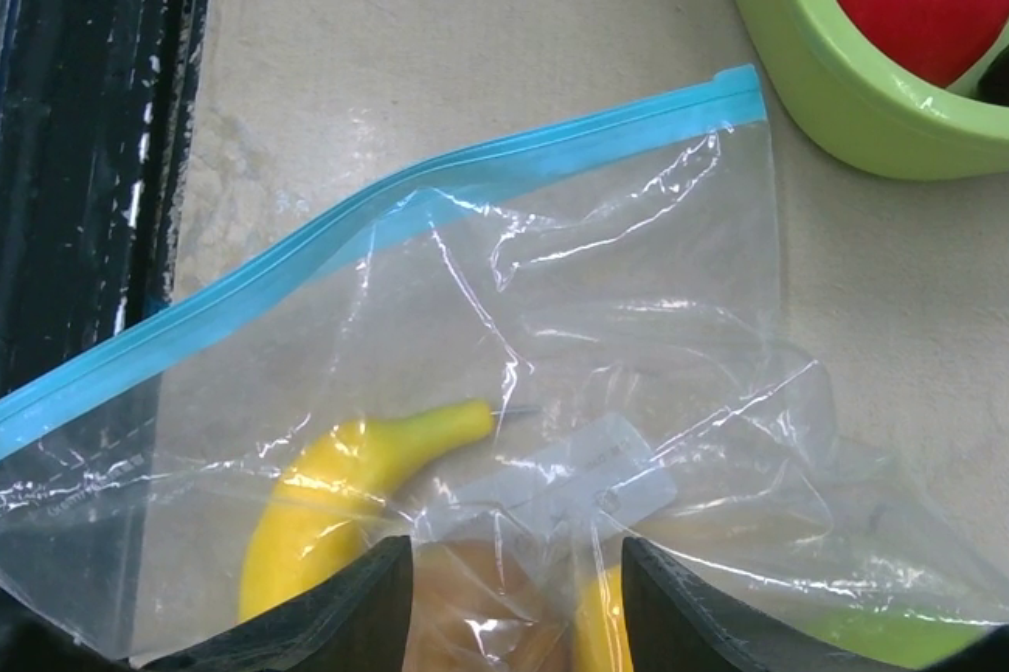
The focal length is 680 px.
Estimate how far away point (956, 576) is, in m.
0.220
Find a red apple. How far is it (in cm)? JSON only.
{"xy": [936, 34], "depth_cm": 18.6}
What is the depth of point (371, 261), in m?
0.246
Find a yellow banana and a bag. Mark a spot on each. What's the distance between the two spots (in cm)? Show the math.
Yellow banana: pixel (346, 472), depth ≈ 21.7 cm
Bag: pixel (530, 294), depth ≈ 24.1 cm
Offset across the image ≈ 8.5 cm
Depth offset = 24.1 − 21.7 = 2.4 cm
Total distance = √(offset across the image² + depth offset²) = √(8.5² + 2.4²) = 8.8 cm
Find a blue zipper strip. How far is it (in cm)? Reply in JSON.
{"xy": [391, 210], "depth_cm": 20.3}
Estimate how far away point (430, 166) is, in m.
0.196
